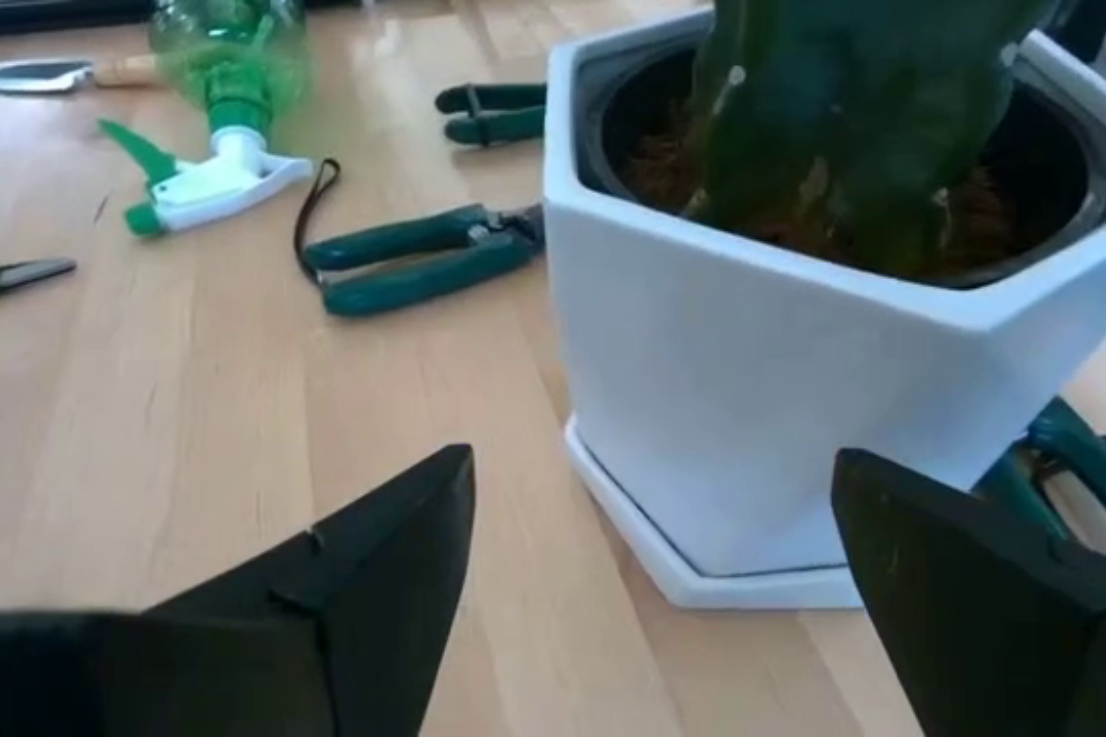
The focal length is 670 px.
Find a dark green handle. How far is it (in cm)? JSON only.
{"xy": [435, 234], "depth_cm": 32.3}
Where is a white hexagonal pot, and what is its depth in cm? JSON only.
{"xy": [758, 357], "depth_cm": 12.4}
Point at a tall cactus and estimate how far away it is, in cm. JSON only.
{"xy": [851, 99], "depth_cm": 12.3}
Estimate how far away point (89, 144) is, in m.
0.40
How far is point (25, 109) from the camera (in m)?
0.43
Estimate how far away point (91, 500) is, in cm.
23.3
